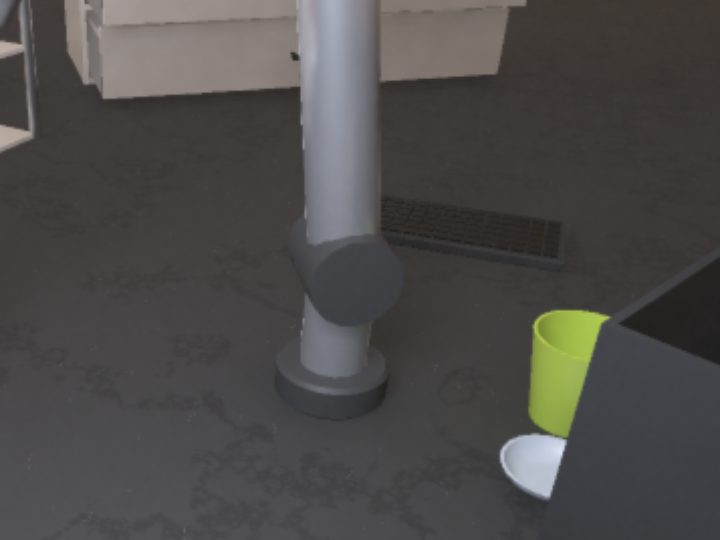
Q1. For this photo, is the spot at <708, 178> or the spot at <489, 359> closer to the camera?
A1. spot at <489, 359>

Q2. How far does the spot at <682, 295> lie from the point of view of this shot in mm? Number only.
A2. 636

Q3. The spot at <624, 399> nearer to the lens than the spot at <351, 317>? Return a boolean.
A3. true

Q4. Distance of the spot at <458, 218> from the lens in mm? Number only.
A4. 1213

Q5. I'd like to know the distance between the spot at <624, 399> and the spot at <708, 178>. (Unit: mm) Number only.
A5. 1004

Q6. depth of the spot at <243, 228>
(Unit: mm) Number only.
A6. 1165

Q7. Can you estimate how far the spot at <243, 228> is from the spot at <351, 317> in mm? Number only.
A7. 438

